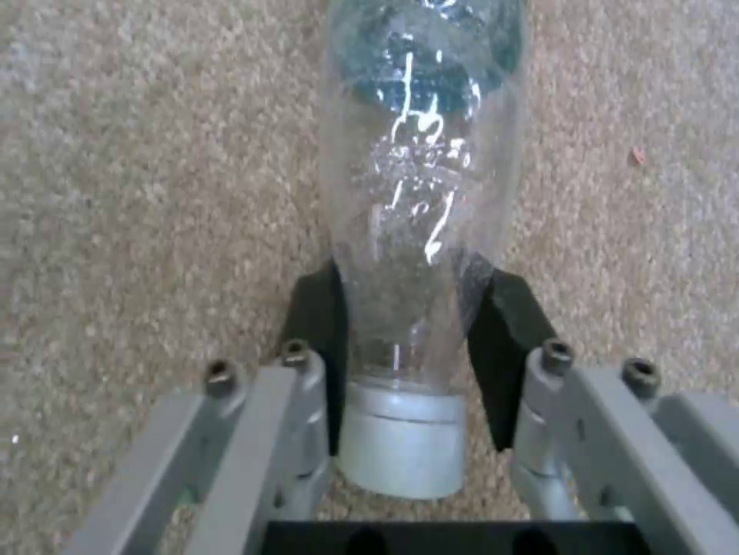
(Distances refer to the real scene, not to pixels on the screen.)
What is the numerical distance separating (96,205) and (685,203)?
245 mm

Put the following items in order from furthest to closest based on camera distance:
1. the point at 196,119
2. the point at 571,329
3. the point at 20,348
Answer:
the point at 571,329 > the point at 196,119 > the point at 20,348

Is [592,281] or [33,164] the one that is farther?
[592,281]

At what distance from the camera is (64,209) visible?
0.106 m

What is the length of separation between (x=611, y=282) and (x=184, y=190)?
16.7 cm

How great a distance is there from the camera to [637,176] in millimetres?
175

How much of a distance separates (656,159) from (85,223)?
234 millimetres

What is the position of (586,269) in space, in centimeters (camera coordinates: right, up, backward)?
(9.0, 0.3, -15.5)

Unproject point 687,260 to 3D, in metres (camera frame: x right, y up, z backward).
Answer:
(0.150, 0.006, -0.175)

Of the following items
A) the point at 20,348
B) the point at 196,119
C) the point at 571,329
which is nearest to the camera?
the point at 20,348

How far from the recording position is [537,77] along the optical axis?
0.167 metres

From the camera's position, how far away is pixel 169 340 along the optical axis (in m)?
0.109

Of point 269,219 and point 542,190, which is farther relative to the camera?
point 542,190

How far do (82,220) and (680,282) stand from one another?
0.772 feet

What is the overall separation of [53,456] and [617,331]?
19.5 centimetres

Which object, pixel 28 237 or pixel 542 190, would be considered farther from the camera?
pixel 542 190

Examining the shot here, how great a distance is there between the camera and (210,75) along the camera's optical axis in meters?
0.122

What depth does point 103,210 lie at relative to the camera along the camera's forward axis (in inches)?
4.26

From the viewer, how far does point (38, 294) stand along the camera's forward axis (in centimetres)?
10.1

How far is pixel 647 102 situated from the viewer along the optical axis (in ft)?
0.610

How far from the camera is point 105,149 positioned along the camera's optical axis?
0.110 meters

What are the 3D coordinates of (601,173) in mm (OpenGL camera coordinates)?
(104, 35, -168)

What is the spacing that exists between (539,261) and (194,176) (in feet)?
0.419
